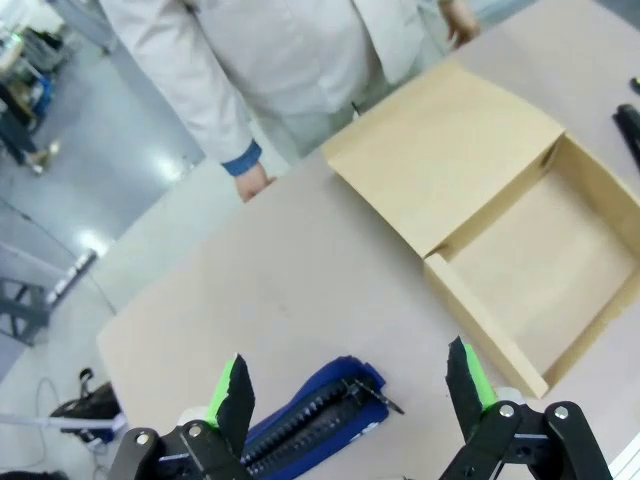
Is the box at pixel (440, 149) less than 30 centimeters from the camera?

no

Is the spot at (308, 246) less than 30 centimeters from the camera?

no

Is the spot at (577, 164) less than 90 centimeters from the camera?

yes

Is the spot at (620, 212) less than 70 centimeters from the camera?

yes

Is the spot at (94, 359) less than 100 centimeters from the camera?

no

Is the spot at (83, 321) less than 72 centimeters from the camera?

no

